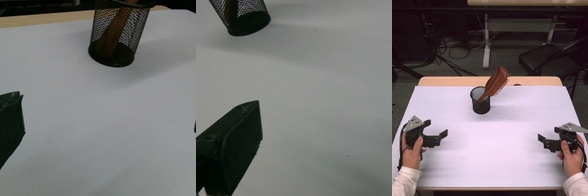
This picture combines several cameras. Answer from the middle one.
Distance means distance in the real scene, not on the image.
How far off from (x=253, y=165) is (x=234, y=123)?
0.096 m

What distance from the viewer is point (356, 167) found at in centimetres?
12.9

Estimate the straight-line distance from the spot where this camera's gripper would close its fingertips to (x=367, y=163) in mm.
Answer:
56

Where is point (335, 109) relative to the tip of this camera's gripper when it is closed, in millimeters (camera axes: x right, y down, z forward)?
(14, 5, 60)

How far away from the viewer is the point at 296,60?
0.780 ft

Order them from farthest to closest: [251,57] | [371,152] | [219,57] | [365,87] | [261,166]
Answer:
1. [219,57]
2. [251,57]
3. [365,87]
4. [261,166]
5. [371,152]

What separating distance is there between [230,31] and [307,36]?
5.77 inches

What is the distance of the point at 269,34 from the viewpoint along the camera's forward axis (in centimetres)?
30.5

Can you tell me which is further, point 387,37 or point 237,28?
point 237,28

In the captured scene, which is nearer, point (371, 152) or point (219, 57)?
point (371, 152)

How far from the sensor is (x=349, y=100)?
0.171 m

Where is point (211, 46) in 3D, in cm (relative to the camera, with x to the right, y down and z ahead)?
(-14.0, -8.9, 33.1)

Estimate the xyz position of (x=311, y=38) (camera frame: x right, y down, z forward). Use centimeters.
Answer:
(2.7, -8.8, 26.4)

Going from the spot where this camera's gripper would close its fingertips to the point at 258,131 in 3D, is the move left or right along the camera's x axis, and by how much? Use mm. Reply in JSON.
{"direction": "left", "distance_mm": 44}

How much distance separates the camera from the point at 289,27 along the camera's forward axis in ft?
1.004

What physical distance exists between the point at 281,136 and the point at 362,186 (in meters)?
0.081

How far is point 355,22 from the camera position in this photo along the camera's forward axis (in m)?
0.263

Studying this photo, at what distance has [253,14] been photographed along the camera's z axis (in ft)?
1.011

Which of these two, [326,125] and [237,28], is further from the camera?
[237,28]

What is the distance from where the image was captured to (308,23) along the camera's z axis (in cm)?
30.0

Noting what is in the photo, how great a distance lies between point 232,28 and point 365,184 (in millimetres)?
314

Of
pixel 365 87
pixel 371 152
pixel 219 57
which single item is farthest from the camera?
pixel 219 57

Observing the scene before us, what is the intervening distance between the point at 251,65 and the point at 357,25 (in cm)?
16.5

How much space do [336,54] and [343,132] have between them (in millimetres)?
114

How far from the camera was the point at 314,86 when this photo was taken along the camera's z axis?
0.198m

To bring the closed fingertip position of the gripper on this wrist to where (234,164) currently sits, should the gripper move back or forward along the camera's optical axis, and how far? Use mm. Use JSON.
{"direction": "back", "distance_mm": 38}

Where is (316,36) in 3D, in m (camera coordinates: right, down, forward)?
(0.034, -0.093, 0.265)
